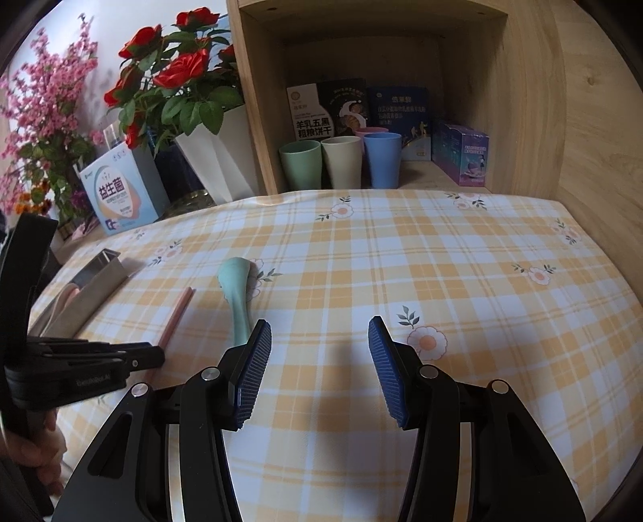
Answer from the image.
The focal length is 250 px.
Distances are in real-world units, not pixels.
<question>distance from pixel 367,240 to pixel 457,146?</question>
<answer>Roughly 33.0 cm.</answer>
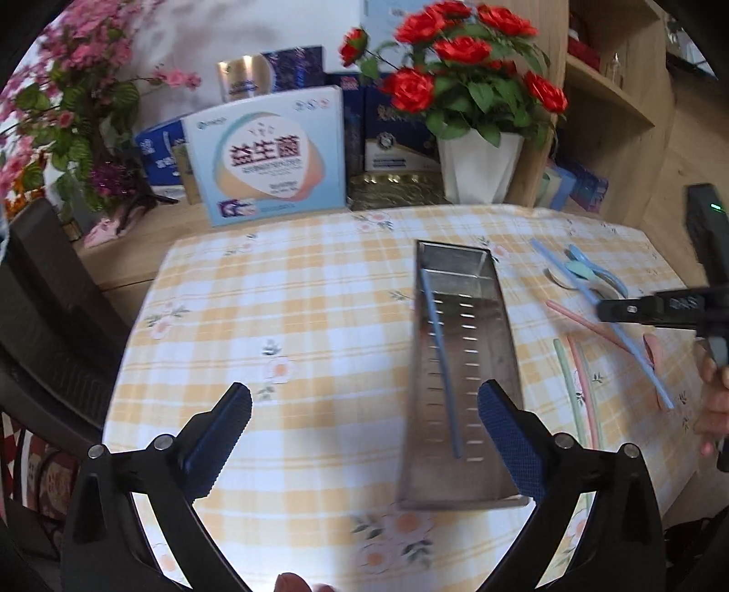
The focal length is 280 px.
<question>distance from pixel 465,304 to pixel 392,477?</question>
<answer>Roughly 21.0 cm.</answer>
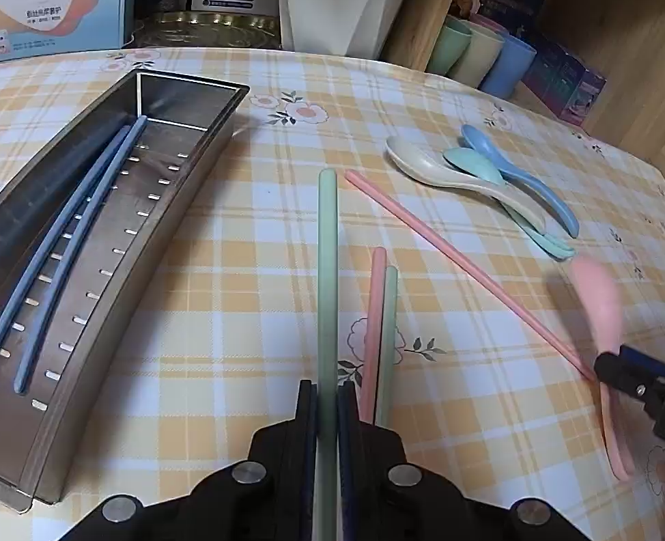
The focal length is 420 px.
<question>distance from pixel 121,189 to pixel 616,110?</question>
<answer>Roughly 76.0 cm.</answer>
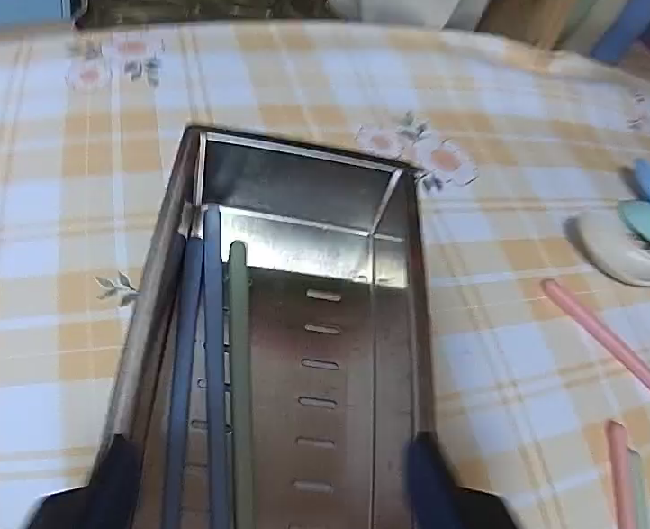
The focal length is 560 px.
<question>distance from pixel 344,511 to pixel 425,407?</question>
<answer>Roughly 4.9 cm.</answer>
